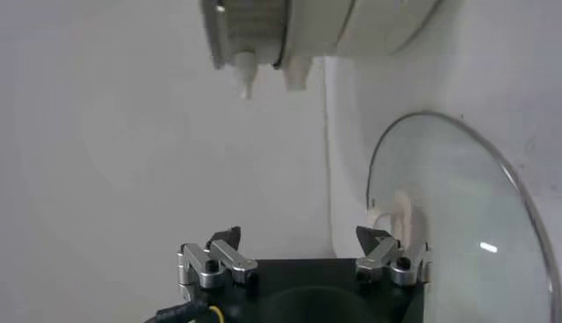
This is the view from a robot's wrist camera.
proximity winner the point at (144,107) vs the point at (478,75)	The point at (478,75).
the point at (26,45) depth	57.2 cm.
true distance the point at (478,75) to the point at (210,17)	22.5 cm.
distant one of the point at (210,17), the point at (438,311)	The point at (438,311).
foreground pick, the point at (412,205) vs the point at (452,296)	The point at (452,296).
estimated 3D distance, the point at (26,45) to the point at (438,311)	83.0 cm.
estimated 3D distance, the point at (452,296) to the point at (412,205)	10.2 cm.
